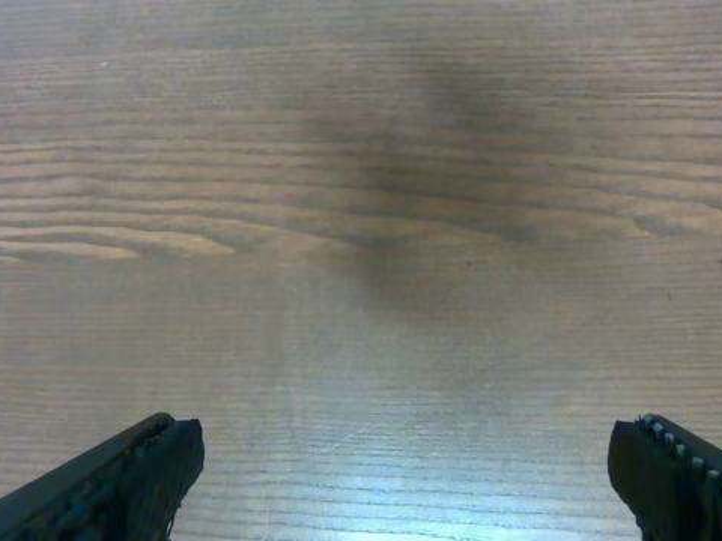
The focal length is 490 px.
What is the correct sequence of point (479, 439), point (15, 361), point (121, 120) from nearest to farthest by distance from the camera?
1. point (479, 439)
2. point (15, 361)
3. point (121, 120)

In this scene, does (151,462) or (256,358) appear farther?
(256,358)

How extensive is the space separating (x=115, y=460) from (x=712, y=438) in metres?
0.293

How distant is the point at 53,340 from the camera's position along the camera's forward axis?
314mm

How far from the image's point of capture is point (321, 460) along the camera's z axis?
27.7 cm

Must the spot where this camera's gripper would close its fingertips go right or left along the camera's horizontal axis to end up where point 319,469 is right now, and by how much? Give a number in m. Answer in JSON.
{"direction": "left", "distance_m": 0.031}

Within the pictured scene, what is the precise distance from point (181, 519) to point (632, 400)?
26.1 cm

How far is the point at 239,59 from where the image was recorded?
13.16 inches

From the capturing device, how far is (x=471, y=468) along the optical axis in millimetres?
265

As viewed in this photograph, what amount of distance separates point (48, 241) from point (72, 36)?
0.479 feet

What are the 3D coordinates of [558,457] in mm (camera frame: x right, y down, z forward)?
(109, 103, 259)

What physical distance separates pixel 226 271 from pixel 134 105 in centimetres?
13.3

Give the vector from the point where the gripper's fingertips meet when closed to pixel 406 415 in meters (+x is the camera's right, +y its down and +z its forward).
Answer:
(0.018, 0.048, 0.180)

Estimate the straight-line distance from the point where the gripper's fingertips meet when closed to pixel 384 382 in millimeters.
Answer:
188

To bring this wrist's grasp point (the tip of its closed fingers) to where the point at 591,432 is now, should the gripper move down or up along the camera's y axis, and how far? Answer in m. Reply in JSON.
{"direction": "down", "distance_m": 0.056}

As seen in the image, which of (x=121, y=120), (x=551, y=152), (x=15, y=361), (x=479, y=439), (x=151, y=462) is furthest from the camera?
(x=121, y=120)

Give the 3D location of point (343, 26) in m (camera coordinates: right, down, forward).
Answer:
(-0.011, -0.163, 0.328)

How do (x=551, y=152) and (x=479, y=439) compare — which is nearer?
(x=479, y=439)

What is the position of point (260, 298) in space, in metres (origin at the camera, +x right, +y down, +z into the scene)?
(-0.059, 0.017, 0.300)

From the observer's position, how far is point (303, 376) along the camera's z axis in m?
0.288

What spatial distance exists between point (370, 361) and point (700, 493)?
22.4 centimetres

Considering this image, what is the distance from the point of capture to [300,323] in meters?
0.294

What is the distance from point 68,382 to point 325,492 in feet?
0.551

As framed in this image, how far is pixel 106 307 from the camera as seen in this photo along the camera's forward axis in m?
0.313

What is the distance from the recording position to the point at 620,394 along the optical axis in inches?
10.23

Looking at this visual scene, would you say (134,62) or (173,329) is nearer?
(173,329)

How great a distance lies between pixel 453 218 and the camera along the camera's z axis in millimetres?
293
